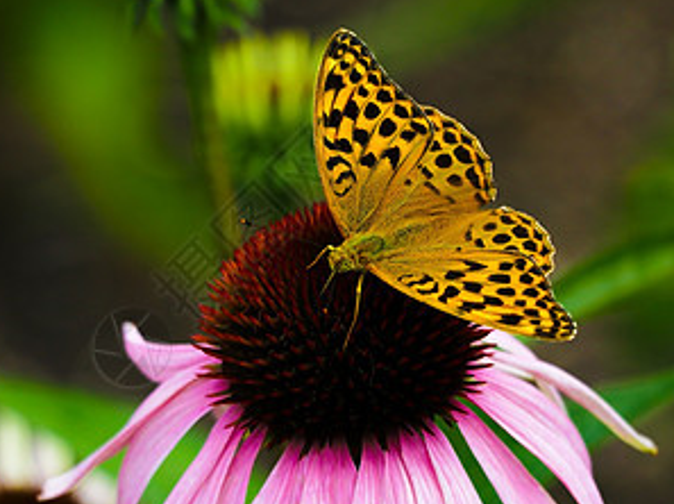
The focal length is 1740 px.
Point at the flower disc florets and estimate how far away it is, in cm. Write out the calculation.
Pixel: (316, 350)
Opposite edges: (212, 291), (461, 396)
Span in the image = sqrt((461 - 212)**2 + (396 - 291)**2) = 270 px
Physical span ~ 4.0 cm
Distance from the camera = focal length * physical span / span in the image = 1740 * 4.0 / 270 = 25.8 cm
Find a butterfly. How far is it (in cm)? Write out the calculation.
Pixel: (423, 203)
Opposite edges: (318, 73), (550, 339)
Span in the image = sqrt((550 - 318)**2 + (339 - 73)**2) = 353 px
Physical span ~ 5.0 cm
Distance from the camera = focal length * physical span / span in the image = 1740 * 5.0 / 353 = 24.6 cm
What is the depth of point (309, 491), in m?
0.247
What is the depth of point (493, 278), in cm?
23.6
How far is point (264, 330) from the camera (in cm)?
26.4
